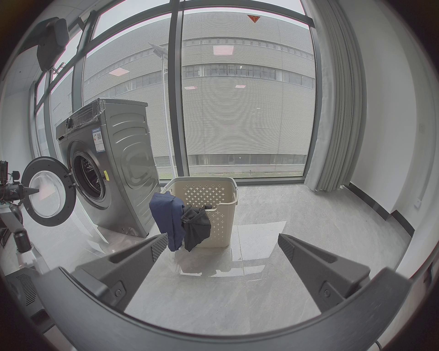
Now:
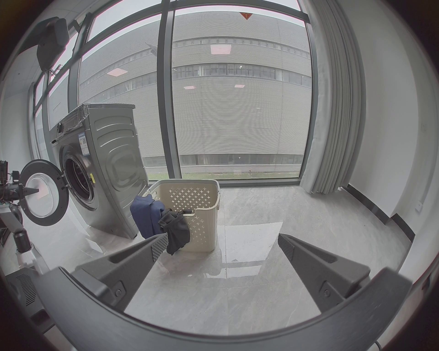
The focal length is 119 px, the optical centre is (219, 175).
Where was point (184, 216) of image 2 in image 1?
[205, 211]
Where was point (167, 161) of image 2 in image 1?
[176, 160]
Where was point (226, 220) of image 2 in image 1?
[237, 216]
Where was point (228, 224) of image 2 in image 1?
[239, 221]
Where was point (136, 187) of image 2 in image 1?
[147, 186]
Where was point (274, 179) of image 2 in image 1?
[280, 178]
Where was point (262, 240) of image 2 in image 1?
[273, 235]
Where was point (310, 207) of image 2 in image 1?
[314, 204]
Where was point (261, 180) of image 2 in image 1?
[267, 179]
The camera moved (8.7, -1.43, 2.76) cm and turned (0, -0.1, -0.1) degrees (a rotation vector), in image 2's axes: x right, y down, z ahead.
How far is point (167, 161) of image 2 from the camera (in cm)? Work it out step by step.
Same point in image 1: (176, 160)
Lens distortion: small
Corrected for the turn = (176, 160) rotated by (0, 0.1, 0.1) degrees = (176, 160)
Disparity in x = 176 - 167 = 9 px, too small to triangulate
Estimated depth ~ 104.7 cm
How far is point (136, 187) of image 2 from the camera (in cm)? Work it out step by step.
Same point in image 1: (147, 186)
Lens distortion: too large to triangulate
Estimated depth ~ 70.5 cm
